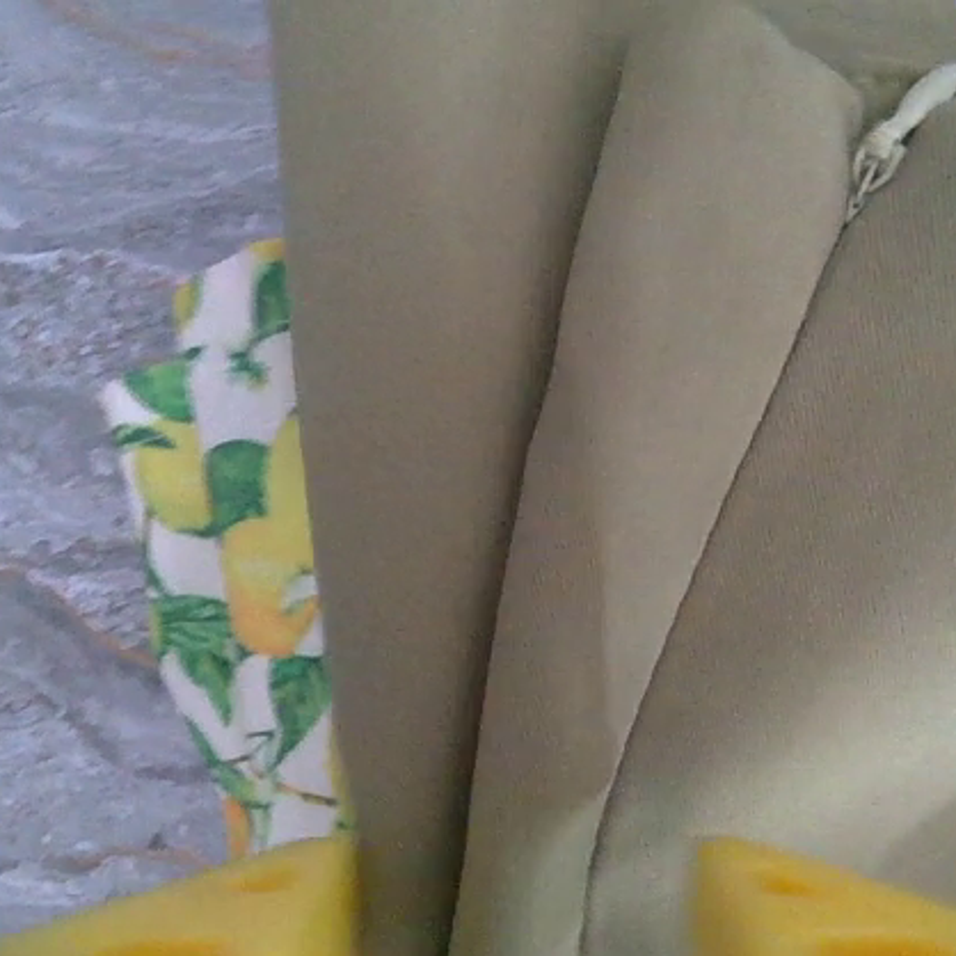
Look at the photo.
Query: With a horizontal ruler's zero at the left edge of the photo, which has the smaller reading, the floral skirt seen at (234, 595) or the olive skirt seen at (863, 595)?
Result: the floral skirt
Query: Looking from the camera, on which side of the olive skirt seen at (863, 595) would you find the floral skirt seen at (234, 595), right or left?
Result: left
